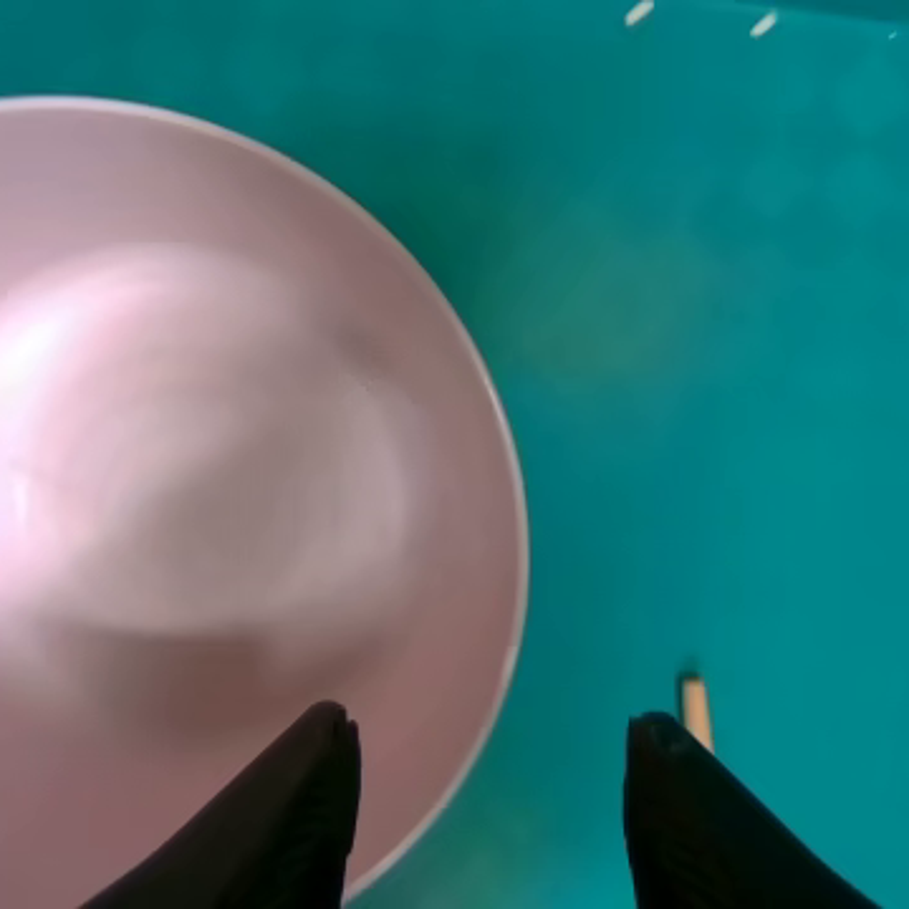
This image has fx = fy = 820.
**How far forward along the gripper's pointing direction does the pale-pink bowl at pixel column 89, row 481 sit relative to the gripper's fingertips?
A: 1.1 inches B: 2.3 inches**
B

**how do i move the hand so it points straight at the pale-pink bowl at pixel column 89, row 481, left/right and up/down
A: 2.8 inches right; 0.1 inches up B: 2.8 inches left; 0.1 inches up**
B

